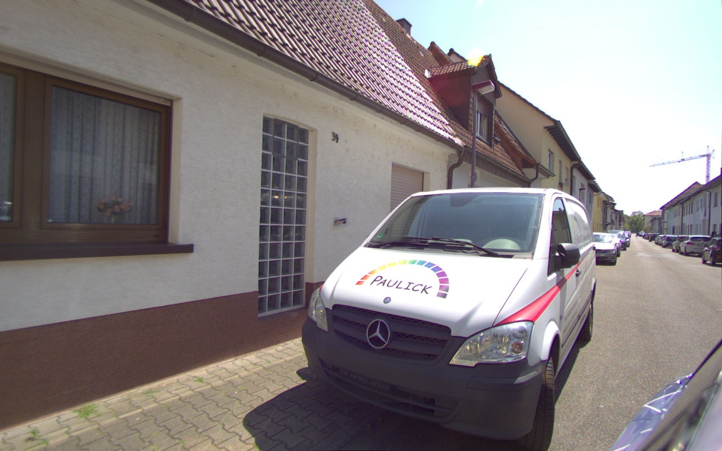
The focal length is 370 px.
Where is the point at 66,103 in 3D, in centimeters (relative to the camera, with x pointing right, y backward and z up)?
(-244, -314, 95)

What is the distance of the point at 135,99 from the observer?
10.9 ft

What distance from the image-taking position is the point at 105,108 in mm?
3368

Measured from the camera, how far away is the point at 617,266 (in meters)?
16.1

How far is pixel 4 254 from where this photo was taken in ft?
7.99

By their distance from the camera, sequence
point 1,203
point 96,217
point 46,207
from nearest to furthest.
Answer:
point 1,203 → point 46,207 → point 96,217

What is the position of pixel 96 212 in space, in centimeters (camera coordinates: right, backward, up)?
(-234, -336, 7)

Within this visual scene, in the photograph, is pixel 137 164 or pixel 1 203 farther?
pixel 137 164

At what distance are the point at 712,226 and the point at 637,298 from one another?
1689 inches

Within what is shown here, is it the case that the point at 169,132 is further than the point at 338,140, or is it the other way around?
the point at 338,140

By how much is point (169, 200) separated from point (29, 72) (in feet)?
4.37

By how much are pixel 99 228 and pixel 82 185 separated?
49 centimetres

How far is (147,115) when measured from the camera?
368 centimetres

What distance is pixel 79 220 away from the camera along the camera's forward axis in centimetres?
323

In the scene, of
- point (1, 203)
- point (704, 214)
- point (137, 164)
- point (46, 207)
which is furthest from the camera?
point (704, 214)

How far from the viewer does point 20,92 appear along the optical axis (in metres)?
2.70

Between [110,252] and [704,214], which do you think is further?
[704,214]

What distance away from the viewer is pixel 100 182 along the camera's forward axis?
11.0 ft

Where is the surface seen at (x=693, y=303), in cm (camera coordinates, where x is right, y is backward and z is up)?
(709, -783, -166)

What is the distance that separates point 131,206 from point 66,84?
114cm

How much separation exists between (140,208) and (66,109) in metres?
0.98

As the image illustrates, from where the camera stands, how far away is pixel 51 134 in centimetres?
305

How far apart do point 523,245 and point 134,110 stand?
3684 mm
